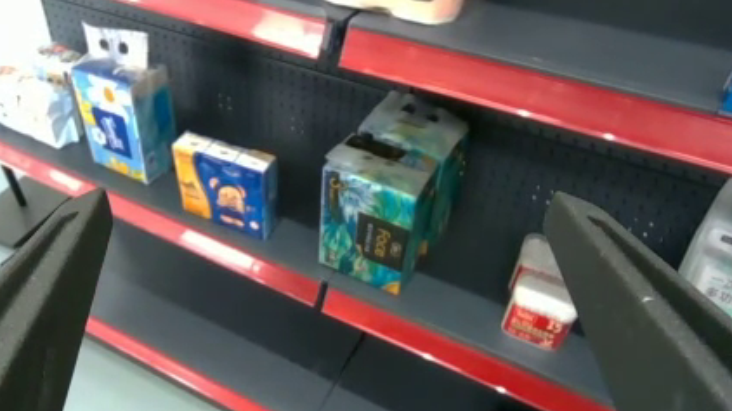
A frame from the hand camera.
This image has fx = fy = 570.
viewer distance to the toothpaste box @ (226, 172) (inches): 32.7
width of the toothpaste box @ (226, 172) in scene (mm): 157
